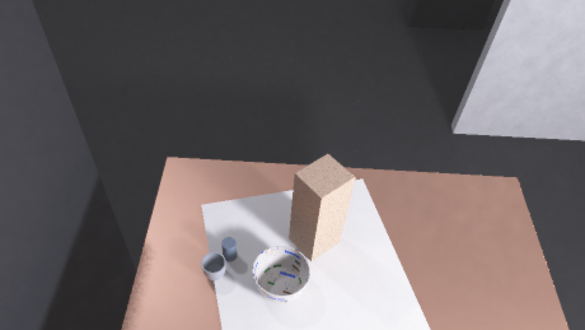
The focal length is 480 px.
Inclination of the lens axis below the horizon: 48 deg
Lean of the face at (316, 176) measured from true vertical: 90 deg
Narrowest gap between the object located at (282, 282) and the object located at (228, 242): 5.5 cm
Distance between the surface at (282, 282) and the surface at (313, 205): 19.6 cm
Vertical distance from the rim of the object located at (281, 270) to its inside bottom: 5.6 cm
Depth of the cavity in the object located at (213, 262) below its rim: 3.7 cm
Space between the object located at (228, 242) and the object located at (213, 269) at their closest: 1.1 cm
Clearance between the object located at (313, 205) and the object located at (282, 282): 2.9 cm
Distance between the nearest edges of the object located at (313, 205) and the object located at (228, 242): 12.1 cm
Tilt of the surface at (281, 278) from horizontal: 0 deg
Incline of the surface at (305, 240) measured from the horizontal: 90 deg
